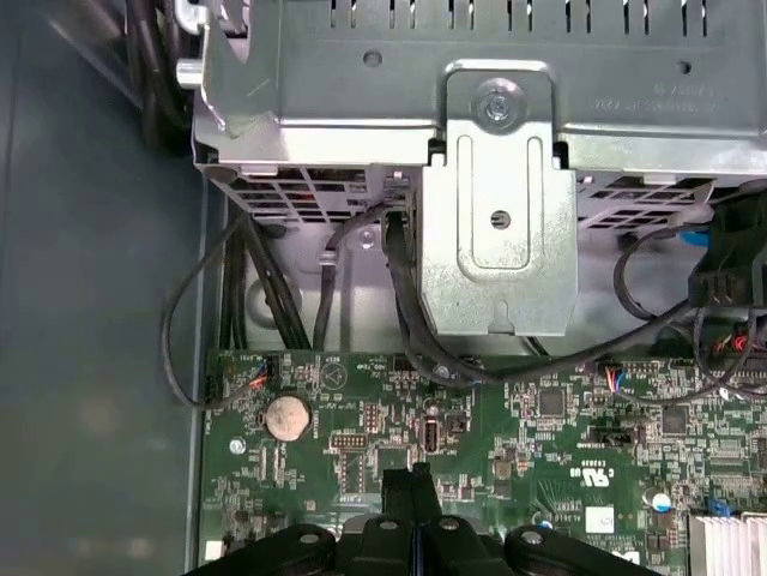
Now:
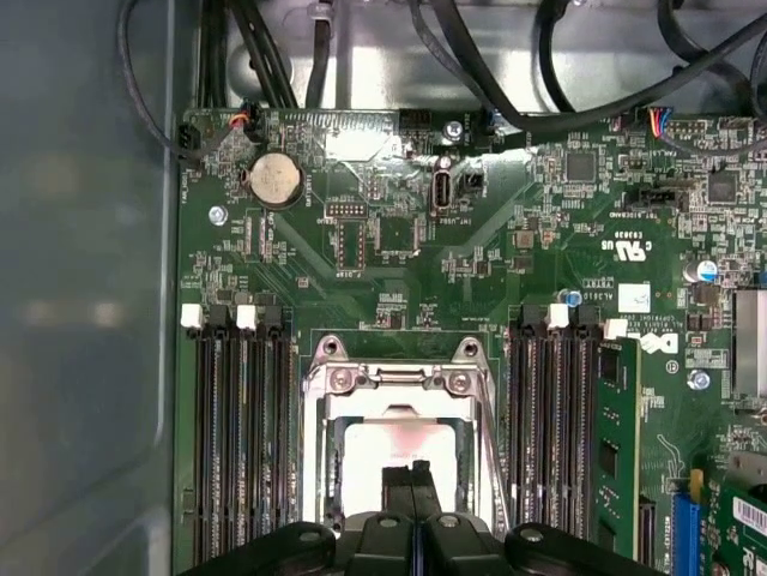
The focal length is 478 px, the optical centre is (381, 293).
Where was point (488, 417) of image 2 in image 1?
out of view
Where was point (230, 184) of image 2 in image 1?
[248, 417]
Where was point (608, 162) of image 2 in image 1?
[575, 399]
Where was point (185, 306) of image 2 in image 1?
[208, 537]
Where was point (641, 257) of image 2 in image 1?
[605, 483]
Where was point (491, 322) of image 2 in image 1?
hidden
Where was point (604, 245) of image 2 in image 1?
[572, 472]
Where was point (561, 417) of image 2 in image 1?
out of view
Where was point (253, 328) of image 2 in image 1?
hidden
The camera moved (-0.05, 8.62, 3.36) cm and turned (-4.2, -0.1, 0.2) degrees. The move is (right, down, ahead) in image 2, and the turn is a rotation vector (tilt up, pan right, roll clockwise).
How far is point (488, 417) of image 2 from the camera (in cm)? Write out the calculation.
In image 1: out of view, so can't triangulate
Depth: about 18.8 cm
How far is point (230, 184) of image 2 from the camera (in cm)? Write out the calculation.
In image 1: (248, 417)
Lens distortion: small
With the camera's turn undone = (248, 417) rotated by (4.2, 0.1, -0.2) degrees = (251, 381)
Parallax in y = 381 - 184 = 197 px
Pixels from centre = 381 - 293 = 88 px
Depth = (focal length * move down - pixels from centre * move ahead) / parallax = (478 * 8.62 - 88 * 3.36) / 197 = (4120.36 - 295.68) / 197 = 3824.68 / 197 = 19.4 cm
